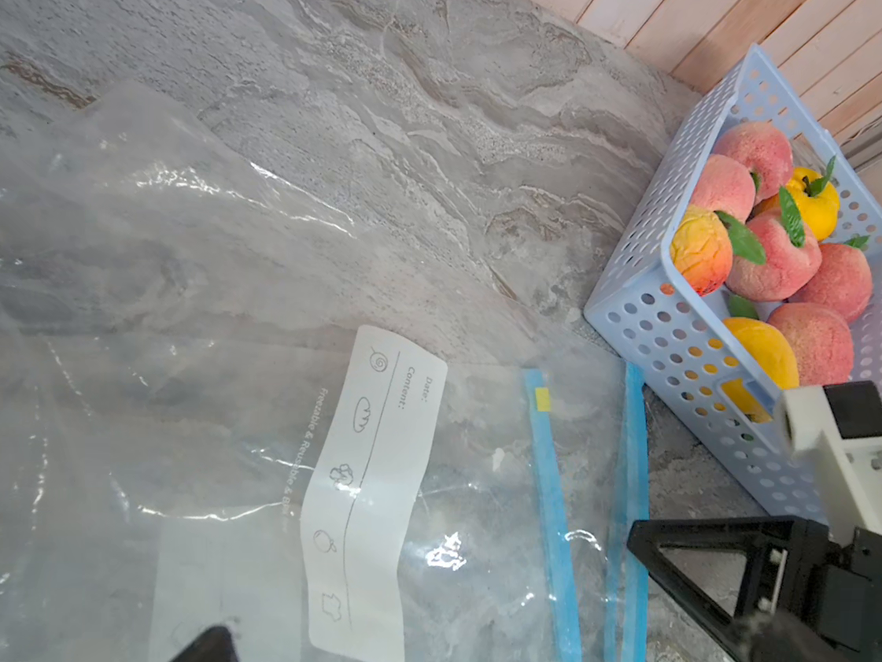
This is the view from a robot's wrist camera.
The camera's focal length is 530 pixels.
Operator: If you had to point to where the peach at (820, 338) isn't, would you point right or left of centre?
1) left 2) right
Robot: 1)
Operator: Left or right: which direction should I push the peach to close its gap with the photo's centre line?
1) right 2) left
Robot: 2)
